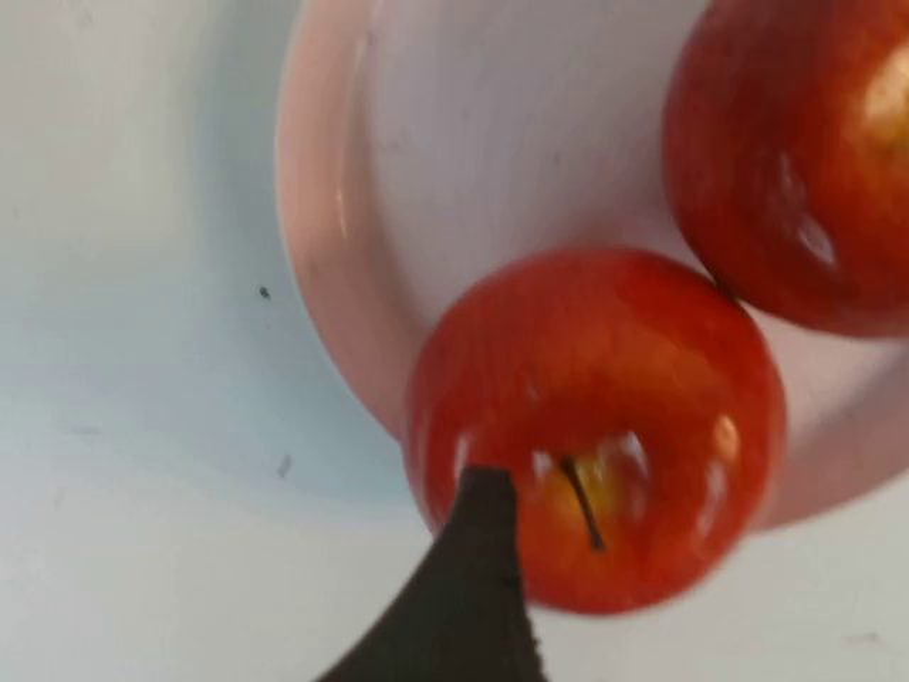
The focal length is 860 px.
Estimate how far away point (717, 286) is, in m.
0.178
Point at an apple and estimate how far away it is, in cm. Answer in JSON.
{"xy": [601, 375], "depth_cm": 15.8}
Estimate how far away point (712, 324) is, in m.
0.162
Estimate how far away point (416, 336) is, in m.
0.230
